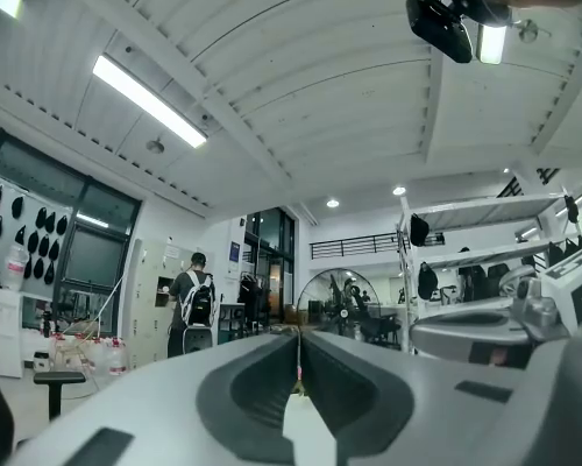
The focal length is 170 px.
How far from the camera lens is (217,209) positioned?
131.98 inches

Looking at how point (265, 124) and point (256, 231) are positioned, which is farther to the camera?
point (256, 231)

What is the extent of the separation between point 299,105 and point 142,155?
2.207 metres

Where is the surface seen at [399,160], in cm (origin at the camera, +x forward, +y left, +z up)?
(202.5, -142.1, 98.6)

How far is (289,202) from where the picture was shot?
9.001ft

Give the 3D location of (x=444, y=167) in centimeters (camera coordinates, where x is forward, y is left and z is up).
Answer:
(177.4, -195.7, 89.3)

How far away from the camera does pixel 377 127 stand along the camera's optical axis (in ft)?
5.543

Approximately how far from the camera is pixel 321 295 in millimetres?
1425

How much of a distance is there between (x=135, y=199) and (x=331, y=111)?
316.8cm

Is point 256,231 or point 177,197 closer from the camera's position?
point 177,197

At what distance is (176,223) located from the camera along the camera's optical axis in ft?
9.147

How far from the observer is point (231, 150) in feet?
6.909

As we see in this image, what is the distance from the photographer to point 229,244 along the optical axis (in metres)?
3.913

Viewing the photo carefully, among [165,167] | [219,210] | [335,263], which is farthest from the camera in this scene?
[335,263]

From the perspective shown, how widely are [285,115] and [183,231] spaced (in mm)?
2512

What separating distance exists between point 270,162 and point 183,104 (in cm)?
119.4

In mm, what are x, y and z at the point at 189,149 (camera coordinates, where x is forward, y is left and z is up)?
(2020, 1315, 1095)

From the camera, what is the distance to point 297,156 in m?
2.216

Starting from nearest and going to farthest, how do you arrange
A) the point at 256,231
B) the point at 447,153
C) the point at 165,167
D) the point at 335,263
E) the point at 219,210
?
the point at 447,153
the point at 165,167
the point at 219,210
the point at 256,231
the point at 335,263

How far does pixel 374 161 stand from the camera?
218.6 centimetres

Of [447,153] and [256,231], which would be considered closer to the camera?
[447,153]

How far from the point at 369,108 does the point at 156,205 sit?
127.16 inches

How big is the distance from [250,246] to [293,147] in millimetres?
3744
